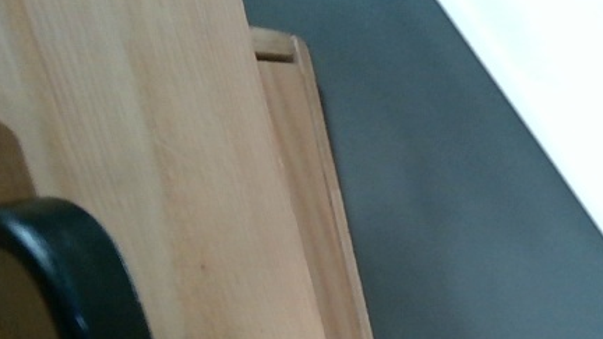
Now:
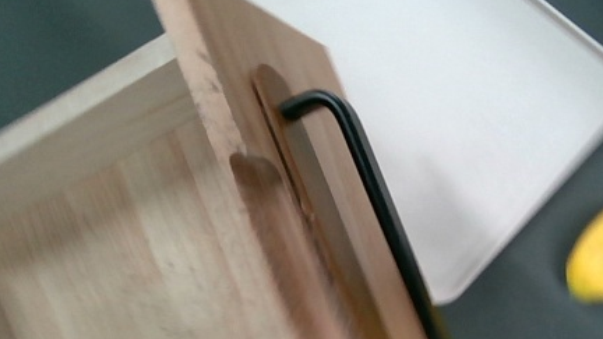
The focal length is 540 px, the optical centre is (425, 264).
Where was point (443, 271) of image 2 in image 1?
out of view
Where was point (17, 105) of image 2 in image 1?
out of view
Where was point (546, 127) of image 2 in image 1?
out of view
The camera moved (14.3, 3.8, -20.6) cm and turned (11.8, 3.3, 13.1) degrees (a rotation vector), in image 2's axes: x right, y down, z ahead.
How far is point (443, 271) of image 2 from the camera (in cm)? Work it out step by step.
Match in image 1: out of view, so can't triangulate
Depth ≈ 50.8 cm
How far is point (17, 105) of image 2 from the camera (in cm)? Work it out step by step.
Match in image 1: out of view, so can't triangulate
Depth ≈ 62.9 cm
